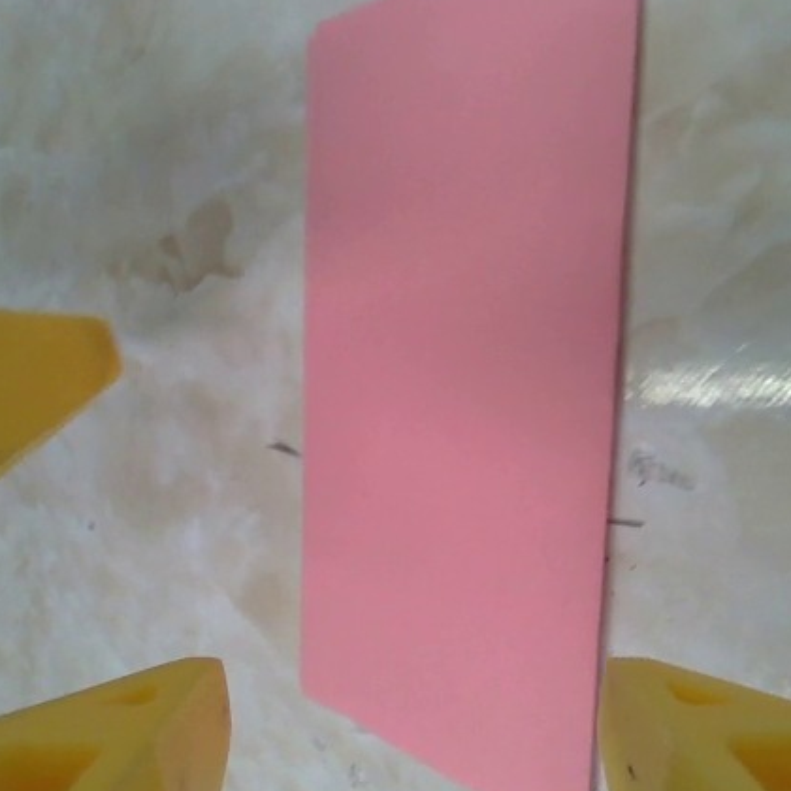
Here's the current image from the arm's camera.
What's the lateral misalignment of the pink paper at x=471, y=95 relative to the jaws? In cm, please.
right by 1.4 centimetres
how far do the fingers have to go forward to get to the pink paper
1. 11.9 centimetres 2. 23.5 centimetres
1.
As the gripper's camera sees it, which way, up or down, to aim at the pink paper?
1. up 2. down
1.
